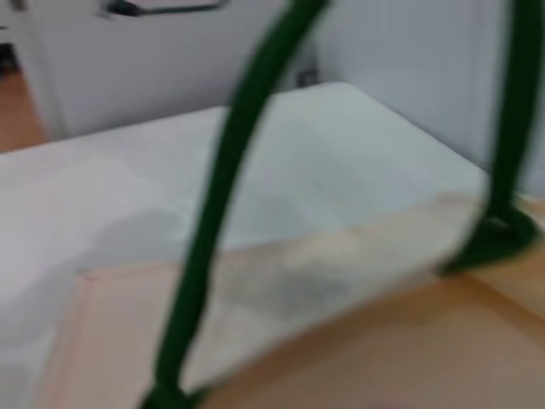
Query: How far does point <79, 192> lie from the point of view of this shot? (Unit: inches) Format: JSON
Result: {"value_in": 24.1}
Query: Of the two, point <336, 379> and point <489, 102>, which is closest to the camera? Format: JSON
Result: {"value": "point <336, 379>"}
Query: Quick one: depth of point <411, 360>? (Unit: inches) Format: JSON
Result: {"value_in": 14.8}
Query: I want to know how far point <380, 57> is from the camera. (Unit: inches) Format: JSON
Result: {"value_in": 28.3}
Query: Say the depth of point <238, 266>. (Unit: inches) Format: JSON
Result: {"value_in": 18.6}
Query: Depth to point <54, 22>, please. (Unit: inches) Format: JSON
Result: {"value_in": 28.3}
